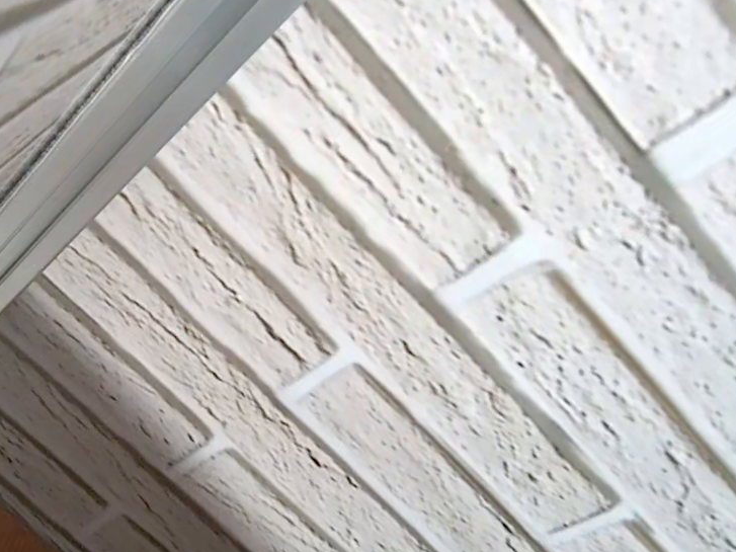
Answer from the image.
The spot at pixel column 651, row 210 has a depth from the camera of 0.30 m.
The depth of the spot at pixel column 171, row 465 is 0.38 m.
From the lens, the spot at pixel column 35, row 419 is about 0.36 m away.
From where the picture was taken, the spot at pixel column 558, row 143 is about 0.28 m away.
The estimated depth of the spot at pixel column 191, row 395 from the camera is 0.35 m.
